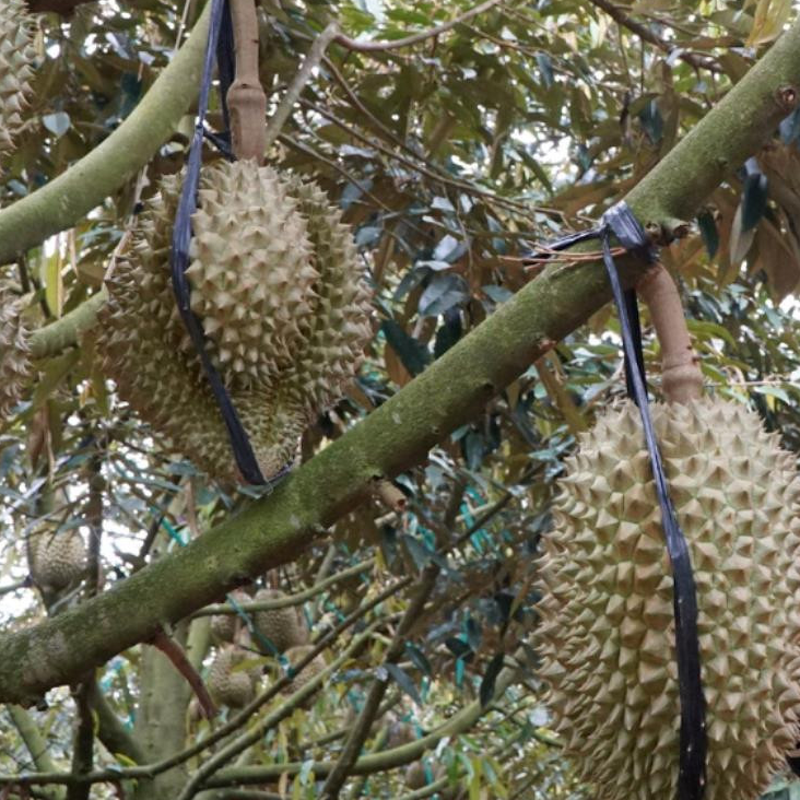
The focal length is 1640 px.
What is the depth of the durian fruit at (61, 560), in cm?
487.1
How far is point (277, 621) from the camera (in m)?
5.32
